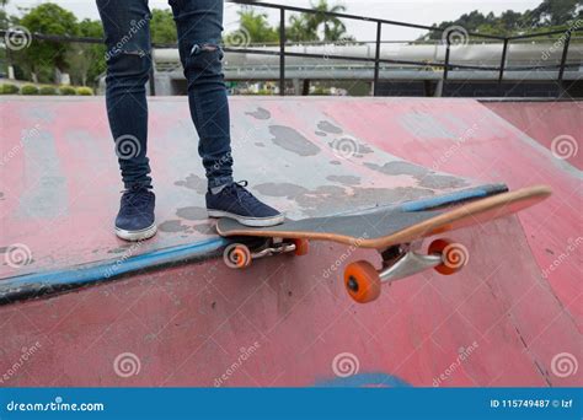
The real-world distance between the navy blue sneaker near (241,206) and the point at (245,216) is approximately 0.03 metres.
Given the navy blue sneaker near (241,206) and the skateboard, the farther one from the lens is the navy blue sneaker.
The z-distance from the camera to the point at (22,205) is 1.49 metres.
